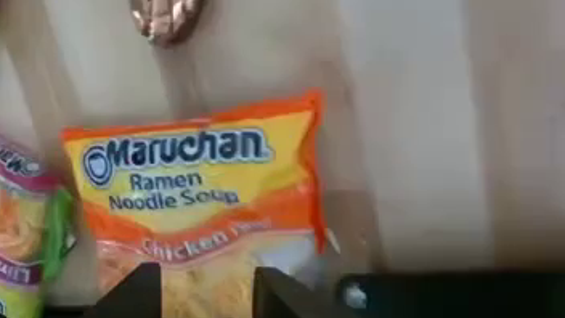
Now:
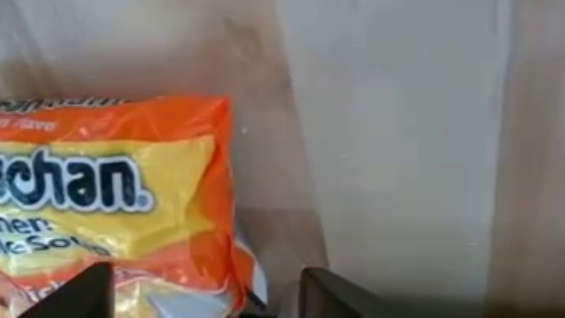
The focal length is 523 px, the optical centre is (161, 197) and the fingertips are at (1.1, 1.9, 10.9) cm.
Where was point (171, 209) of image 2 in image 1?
[284, 158]
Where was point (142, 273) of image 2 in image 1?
[253, 226]
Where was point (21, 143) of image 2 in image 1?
[188, 129]
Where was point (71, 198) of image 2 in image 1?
[221, 154]
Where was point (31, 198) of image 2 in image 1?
[194, 157]
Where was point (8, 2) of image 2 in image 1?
[188, 60]
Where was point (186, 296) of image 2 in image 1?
[287, 238]
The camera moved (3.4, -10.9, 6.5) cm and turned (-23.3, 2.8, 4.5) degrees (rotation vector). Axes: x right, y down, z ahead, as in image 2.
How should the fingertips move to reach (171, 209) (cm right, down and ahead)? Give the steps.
Same point in image 1: (284, 158)
Lens distortion: small
Corrected for the turn = (284, 158) rotated by (23.3, -2.8, -4.5) degrees = (258, -84)
Shift in y = -84 - 209 = -293 px
Pixels from centre = -84 - 197 = -281 px
Depth = (focal length * move down - pixels from centre * move ahead) / shift = (523 * (-10.9) - (-281) * 6.5) / (-293) = (-5700.7 - (-1826.5)) / (-293) = -3874.2 / (-293) = 13.2 cm
Right of the camera = (x - centre x) * depth / focal length = (171 - 161) * 13.2 / 523 = 0.3 cm
Down from the camera = (y - centre y) * depth / focal length = (209 - 197) * 13.2 / 523 = 0.3 cm
From the fingertips = (right, down, depth) - fingertips = (0.3, 0.3, 13.2) - (1.1, 1.9, 10.9) = (-0.8, -1.6, 2.3) cm
Between the fingers? no
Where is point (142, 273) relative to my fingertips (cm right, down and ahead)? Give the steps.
Same point in image 1: (253, 226)
Lens distortion: small
Corrected for the turn = (253, 226) rotated by (23.3, -2.8, -4.5) degrees = (225, -1)
Shift in y = -1 - 273 = -274 px
Pixels from centre = -1 - 197 = -198 px
Depth = (focal length * move down - pixels from centre * move ahead) / shift = (523 * (-10.9) - (-198) * 6.5) / (-274) = (-5700.7 - (-1287)) / (-274) = -4413.7 / (-274) = 16.1 cm
Right of the camera = (x - centre x) * depth / focal length = (142 - 161) * 16.1 / 523 = -0.6 cm
Down from the camera = (y - centre y) * depth / focal length = (273 - 197) * 16.1 / 523 = 2.3 cm
From the fingertips = (right, down, depth) - fingertips = (-0.6, 2.3, 16.1) - (1.1, 1.9, 10.9) = (-1.7, 0.4, 5.2) cm
Between the fingers? no
